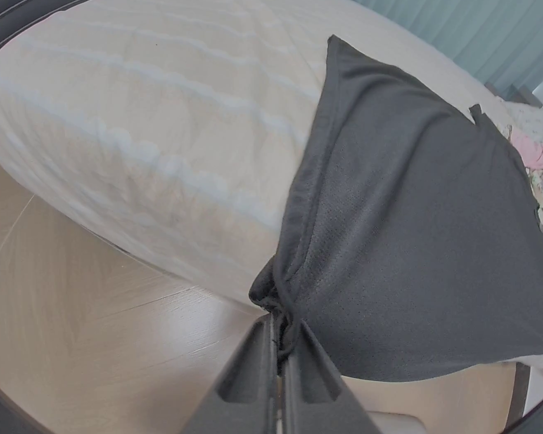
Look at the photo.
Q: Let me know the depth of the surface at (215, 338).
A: 0.451 m
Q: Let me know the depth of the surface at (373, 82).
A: 0.223 m
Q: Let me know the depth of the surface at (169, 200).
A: 0.153 m
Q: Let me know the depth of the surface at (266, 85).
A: 0.190 m
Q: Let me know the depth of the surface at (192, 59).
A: 0.184 m
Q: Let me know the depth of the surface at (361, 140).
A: 0.178 m
